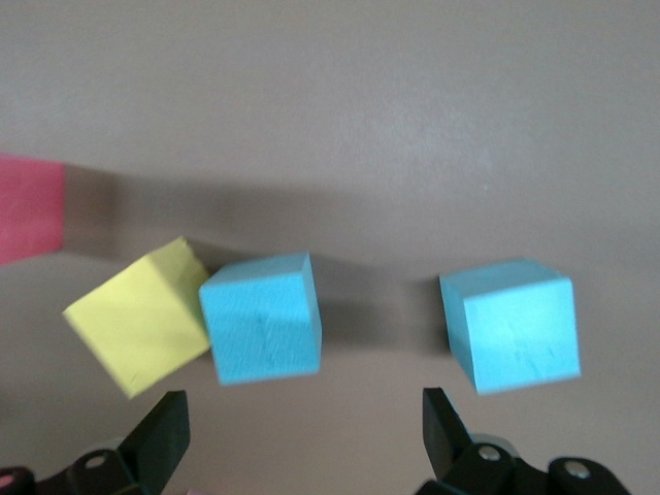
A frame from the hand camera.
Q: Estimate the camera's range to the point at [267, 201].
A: Somewhere near 26.4 cm.
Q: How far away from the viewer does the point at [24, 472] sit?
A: The depth is 9.8 cm.
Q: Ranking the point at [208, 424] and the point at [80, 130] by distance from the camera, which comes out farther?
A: The point at [208, 424] is the farther one.
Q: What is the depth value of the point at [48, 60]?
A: Approximately 24.8 cm.
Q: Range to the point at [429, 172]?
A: Somewhere near 25.9 cm.
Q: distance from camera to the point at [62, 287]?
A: Around 27.6 cm.
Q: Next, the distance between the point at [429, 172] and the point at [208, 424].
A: Close to 24.0 cm.
